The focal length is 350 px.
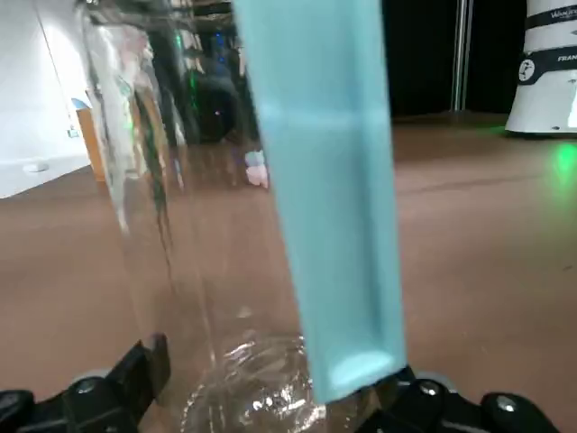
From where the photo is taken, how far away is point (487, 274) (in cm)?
23.0

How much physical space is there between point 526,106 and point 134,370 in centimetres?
75.9

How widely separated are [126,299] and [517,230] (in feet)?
1.020

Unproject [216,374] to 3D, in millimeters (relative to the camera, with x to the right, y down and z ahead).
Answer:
(-34, 70, 159)

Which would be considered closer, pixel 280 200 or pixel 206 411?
pixel 280 200

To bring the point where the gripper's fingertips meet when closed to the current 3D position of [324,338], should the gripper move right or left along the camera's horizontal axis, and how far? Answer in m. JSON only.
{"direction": "right", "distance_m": 0.018}

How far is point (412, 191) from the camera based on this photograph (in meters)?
0.417

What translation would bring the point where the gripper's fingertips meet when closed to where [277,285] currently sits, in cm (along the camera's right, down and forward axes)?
(0.1, -1.3, 4.8)

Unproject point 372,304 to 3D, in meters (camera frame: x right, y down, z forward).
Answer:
(0.023, 0.024, 0.099)

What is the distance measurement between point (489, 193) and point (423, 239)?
0.153 m

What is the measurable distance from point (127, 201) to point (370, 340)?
15.0 centimetres

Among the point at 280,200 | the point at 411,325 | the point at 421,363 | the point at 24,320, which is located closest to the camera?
the point at 280,200

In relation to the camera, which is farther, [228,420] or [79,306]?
[79,306]

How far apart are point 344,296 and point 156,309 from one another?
14.3 cm

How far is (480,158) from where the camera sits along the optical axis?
0.541 meters

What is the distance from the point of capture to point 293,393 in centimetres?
14.6

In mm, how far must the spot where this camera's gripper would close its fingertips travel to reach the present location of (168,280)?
74

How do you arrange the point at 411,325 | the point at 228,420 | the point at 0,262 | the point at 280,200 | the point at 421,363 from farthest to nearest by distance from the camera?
1. the point at 0,262
2. the point at 411,325
3. the point at 421,363
4. the point at 228,420
5. the point at 280,200

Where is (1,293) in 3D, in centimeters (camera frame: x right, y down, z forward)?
(-22.5, 5.6, 27.1)

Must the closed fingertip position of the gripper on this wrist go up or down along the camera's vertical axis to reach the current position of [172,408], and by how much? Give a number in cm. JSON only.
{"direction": "down", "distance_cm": 2.9}

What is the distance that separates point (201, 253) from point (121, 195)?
2.13 inches

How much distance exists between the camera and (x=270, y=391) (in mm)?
148

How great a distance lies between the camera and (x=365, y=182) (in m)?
0.093

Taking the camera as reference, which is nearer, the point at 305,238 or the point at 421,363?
the point at 305,238

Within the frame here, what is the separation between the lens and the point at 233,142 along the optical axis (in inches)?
7.76

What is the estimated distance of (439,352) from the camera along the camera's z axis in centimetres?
16.9

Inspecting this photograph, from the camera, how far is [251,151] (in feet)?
0.658
